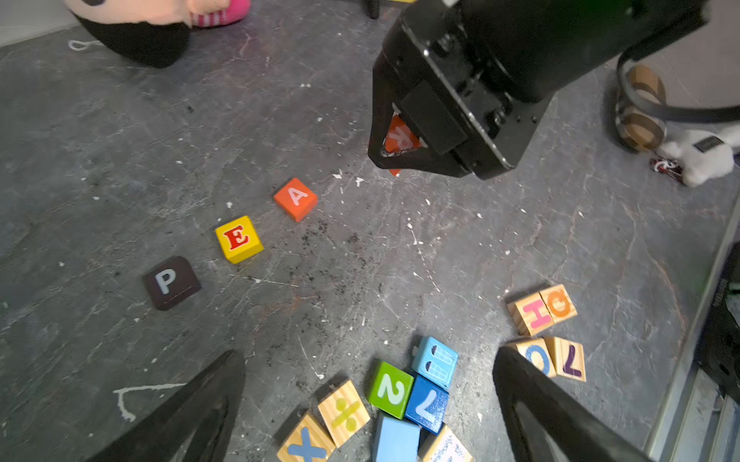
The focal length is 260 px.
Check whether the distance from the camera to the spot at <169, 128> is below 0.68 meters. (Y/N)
Y.
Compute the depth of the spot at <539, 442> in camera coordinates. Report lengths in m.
0.079 meters.
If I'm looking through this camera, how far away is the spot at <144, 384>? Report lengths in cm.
19.3 centimeters.
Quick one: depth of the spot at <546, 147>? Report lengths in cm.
34.9 centimeters.
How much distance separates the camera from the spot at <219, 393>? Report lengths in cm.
8.1 centimeters.
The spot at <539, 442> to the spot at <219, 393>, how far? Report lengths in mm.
100 millimeters.
